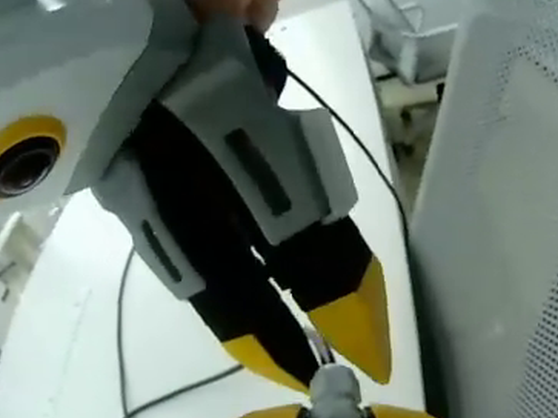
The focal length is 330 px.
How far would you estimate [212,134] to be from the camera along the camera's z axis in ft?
0.283

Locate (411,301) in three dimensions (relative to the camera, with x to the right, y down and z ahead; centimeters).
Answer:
(11.0, 7.7, 24.8)

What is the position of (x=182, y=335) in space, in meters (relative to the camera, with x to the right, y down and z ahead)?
(-0.118, 0.141, 0.348)

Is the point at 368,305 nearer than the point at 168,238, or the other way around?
the point at 368,305

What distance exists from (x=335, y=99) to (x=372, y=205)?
1.013 feet

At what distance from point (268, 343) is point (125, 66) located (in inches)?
3.93

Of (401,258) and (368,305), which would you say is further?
(401,258)

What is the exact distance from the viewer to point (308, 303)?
9.4 centimetres

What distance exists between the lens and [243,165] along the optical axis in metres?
0.087

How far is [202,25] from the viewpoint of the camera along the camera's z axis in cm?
7.6

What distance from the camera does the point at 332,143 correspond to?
0.087 meters

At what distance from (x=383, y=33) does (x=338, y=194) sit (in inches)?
52.23

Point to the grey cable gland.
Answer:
(334, 401)

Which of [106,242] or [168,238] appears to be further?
[106,242]

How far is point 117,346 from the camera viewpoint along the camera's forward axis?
39.4cm

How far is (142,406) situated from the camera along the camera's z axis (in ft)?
0.989

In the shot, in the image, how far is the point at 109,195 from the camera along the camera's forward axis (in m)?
0.117

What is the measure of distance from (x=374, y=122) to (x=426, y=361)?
35.6cm
